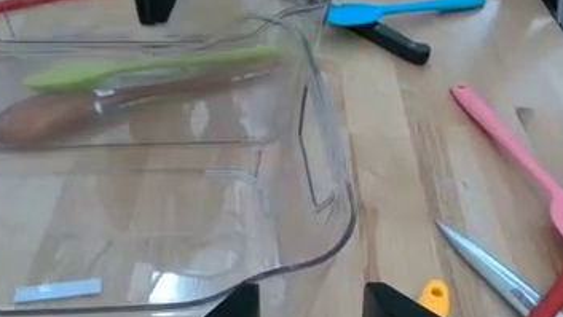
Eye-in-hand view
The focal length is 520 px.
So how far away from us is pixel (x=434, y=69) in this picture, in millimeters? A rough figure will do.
approximately 463mm
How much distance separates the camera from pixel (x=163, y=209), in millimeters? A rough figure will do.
approximately 314mm
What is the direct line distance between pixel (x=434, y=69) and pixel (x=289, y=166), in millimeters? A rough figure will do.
approximately 186mm
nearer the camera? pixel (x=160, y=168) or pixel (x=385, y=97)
pixel (x=160, y=168)
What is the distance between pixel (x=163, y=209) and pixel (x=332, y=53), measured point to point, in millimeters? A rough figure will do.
approximately 229mm
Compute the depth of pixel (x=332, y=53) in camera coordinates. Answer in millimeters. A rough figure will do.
approximately 468mm
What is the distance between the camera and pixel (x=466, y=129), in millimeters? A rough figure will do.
approximately 405mm
